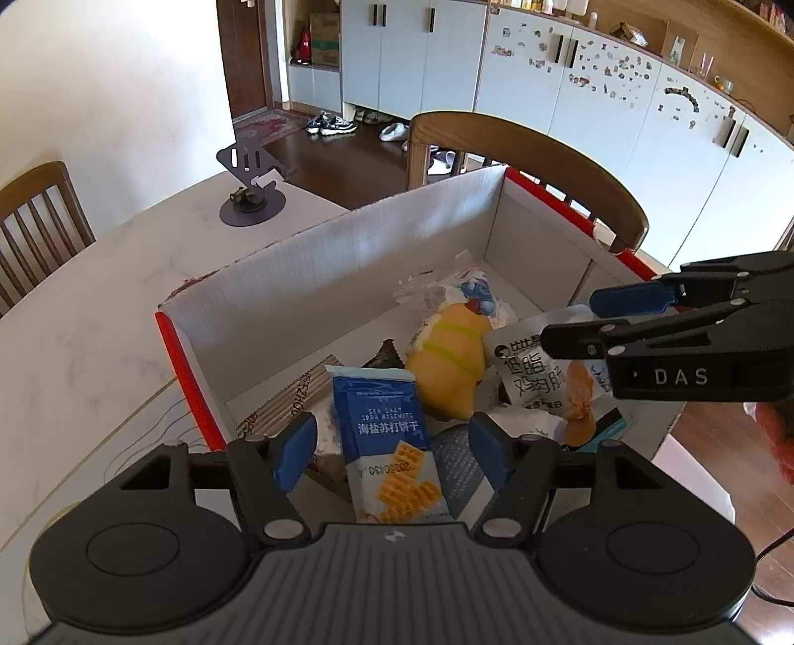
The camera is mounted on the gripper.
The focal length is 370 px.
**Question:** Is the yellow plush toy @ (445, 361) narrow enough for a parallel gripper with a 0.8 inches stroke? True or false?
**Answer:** false

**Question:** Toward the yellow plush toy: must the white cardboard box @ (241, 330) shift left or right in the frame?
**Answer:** right

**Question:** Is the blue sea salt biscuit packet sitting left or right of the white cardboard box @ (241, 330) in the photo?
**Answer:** right

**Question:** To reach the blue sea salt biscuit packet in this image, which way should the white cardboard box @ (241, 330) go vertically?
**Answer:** down

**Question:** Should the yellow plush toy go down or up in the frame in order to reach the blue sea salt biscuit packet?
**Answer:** down

